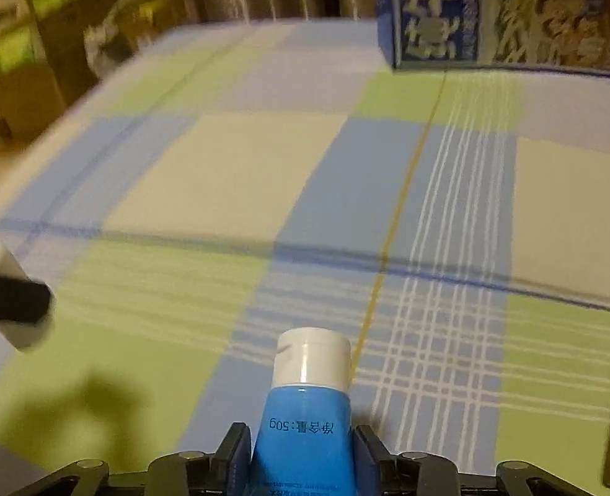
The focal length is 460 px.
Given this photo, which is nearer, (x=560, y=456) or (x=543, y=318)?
(x=560, y=456)

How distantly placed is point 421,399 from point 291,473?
110 mm

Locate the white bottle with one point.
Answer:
[23,335]

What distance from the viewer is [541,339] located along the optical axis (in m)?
0.22

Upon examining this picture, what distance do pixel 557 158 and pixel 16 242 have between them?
1.487 ft

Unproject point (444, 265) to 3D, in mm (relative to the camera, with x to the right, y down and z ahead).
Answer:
(81, 9, 264)

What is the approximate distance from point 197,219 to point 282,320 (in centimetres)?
11.4

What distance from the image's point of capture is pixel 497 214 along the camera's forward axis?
0.29 metres

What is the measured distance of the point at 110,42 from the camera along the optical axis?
41.45 inches

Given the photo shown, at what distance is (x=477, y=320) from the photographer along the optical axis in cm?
23.4

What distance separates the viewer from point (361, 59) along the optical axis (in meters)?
0.49

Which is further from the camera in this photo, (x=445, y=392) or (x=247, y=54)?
(x=247, y=54)

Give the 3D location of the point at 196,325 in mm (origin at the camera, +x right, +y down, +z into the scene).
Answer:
(-61, 43, 256)

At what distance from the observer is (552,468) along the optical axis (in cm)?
17.0

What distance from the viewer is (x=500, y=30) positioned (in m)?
0.42

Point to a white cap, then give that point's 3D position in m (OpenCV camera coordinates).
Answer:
[312, 359], at (0.002, 0.035, 0.142)

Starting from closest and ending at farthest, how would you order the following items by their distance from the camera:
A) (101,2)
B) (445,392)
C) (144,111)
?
(445,392) → (144,111) → (101,2)

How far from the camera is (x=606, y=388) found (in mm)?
193

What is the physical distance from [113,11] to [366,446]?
1.28 m
